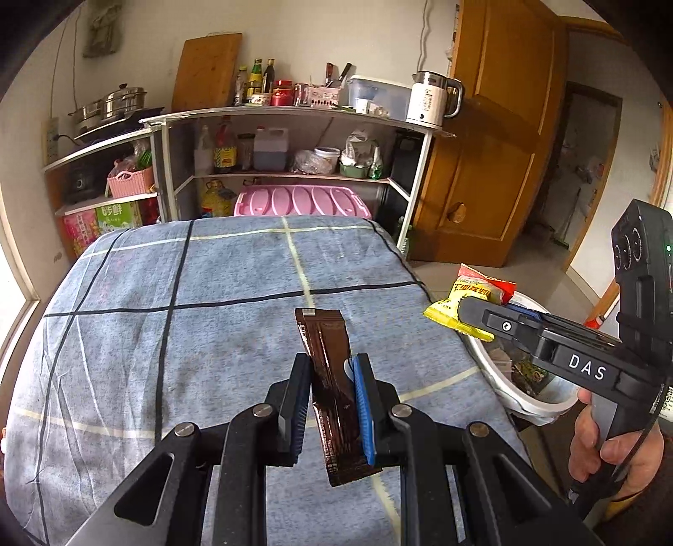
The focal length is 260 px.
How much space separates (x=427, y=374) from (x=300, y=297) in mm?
167

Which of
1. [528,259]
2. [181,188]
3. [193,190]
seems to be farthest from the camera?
[528,259]

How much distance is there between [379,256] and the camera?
39.5 cm

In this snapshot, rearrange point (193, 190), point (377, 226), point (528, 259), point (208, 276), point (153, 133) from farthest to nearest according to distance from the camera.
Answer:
point (528, 259), point (193, 190), point (153, 133), point (377, 226), point (208, 276)

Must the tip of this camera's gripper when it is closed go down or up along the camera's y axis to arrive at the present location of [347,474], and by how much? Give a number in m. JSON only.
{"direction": "down", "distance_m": 0.040}

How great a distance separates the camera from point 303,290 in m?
0.311

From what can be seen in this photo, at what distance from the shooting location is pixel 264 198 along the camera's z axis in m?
1.002

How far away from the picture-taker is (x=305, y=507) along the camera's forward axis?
13.8 centimetres

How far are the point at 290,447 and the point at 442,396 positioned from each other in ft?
0.689

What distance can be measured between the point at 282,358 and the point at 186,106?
51.66 inches

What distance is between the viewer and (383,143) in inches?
46.63

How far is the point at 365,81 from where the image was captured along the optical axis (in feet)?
2.692

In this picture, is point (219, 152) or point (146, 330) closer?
point (146, 330)

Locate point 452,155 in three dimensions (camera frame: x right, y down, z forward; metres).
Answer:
(0.563, -0.655, 1.001)

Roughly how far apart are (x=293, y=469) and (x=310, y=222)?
0.385m

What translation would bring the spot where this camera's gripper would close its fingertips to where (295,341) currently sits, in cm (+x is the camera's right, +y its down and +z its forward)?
(-3.8, 1.3, 12.5)

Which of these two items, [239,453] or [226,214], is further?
[226,214]

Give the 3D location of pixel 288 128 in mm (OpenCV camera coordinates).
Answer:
(-224, -819, 1078)

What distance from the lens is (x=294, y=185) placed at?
117.7cm

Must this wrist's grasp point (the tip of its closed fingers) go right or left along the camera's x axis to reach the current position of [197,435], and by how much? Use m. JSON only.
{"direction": "left", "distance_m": 0.040}

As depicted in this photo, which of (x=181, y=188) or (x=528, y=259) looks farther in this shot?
(x=528, y=259)

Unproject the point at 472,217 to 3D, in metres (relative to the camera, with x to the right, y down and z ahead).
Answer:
(0.767, -0.424, 1.237)

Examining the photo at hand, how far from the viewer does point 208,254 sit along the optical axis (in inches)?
13.66

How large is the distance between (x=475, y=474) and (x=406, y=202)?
124.1 centimetres

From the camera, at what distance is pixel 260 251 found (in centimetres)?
37.0

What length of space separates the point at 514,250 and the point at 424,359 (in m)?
2.172

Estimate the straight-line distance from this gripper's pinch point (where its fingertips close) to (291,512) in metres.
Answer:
0.125
